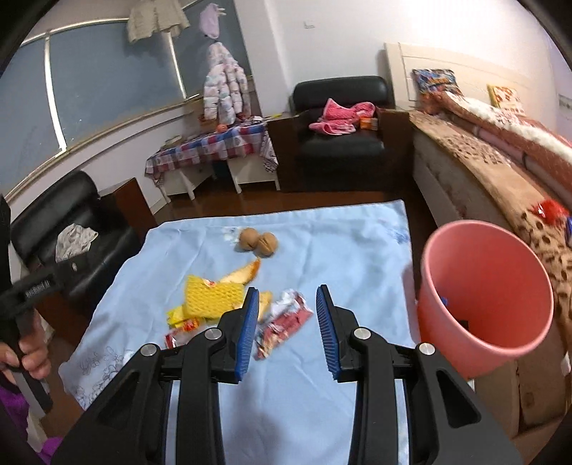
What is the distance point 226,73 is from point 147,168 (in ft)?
3.77

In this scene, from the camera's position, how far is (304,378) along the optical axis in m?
0.19

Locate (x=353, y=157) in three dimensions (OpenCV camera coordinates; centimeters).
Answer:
(41.3, -48.9, 126.5)

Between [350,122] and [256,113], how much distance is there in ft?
3.20

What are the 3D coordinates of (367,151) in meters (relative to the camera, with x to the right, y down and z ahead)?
(0.490, -0.515, 1.219)

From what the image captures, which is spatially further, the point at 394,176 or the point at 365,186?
the point at 365,186

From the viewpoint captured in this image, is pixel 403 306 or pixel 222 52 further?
pixel 222 52

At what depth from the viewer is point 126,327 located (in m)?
0.27

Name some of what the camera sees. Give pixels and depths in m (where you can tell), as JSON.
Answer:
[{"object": "pink bin", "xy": [490, 297]}, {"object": "light blue cloth", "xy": [350, 250], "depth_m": 0.321}, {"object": "yellow foam net", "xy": [212, 294]}, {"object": "cardboard box", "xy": [532, 386]}, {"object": "fruit peel", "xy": [243, 273], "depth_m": 0.315}]

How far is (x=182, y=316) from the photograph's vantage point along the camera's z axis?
256 millimetres

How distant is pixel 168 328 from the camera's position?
0.857ft

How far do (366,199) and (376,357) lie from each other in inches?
54.26

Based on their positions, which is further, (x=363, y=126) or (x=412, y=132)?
(x=363, y=126)

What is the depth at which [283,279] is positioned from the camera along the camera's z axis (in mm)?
306

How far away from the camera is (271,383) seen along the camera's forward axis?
0.620ft

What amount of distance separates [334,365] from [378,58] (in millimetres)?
2141

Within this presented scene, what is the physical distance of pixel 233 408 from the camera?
168mm

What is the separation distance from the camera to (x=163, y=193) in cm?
200.5
